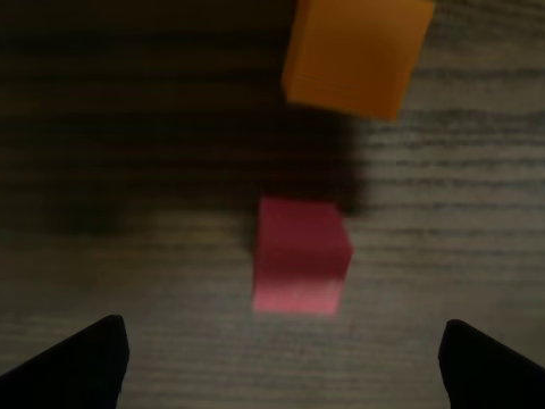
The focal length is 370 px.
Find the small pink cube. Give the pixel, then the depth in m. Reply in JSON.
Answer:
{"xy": [302, 256], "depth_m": 0.099}

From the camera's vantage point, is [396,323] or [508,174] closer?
[508,174]

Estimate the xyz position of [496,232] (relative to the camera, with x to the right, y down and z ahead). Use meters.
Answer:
(0.083, 0.010, 0.134)

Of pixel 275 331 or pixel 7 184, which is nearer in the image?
pixel 7 184

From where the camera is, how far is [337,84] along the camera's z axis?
8.1 cm

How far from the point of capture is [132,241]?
12.7cm

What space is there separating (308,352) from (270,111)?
10.4 cm

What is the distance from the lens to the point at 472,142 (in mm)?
117

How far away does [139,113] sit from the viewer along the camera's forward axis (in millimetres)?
108

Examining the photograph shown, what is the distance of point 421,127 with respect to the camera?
0.114 m

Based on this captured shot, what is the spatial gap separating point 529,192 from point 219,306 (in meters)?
0.120

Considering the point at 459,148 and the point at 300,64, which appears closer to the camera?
the point at 300,64

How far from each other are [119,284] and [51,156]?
0.167ft

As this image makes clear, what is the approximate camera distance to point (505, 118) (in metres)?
0.114

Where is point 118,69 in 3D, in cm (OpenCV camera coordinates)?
(-4.2, -3.7, 10.2)

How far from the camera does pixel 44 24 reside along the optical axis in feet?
0.316

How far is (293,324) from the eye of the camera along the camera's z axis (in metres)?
0.149

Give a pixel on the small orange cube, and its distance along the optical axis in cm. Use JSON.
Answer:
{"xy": [355, 51], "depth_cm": 7.7}

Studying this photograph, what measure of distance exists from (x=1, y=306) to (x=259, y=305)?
0.102 m
